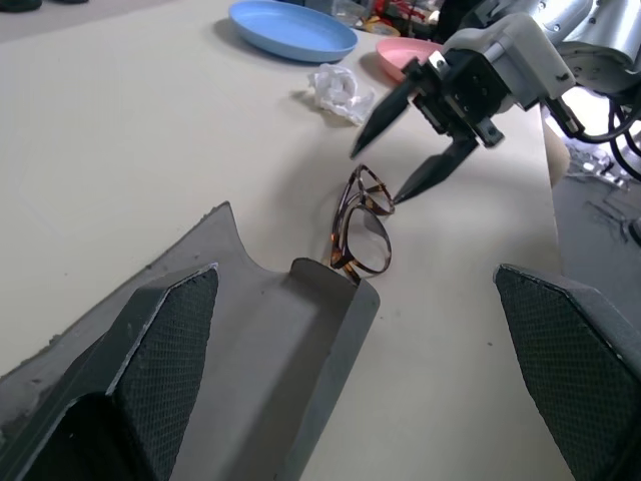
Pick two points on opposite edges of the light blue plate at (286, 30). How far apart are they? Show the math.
Actual size ~ 18.2 cm
Edges: (230, 16), (353, 47)
Apparent size = sqrt((353 - 230)**2 + (47 - 16)**2) = 127 px
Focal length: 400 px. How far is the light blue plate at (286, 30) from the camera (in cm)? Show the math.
Distance from the camera = focal length * actual size / apparent size = 400 * 18.2 / 127 = 57.3 cm
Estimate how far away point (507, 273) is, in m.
0.098
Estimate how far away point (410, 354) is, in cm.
23.3
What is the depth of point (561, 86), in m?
0.243
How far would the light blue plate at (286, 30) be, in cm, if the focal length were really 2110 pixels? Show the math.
Distance from the camera = focal length * actual size / apparent size = 2110 * 18.2 / 127 = 302.4 cm
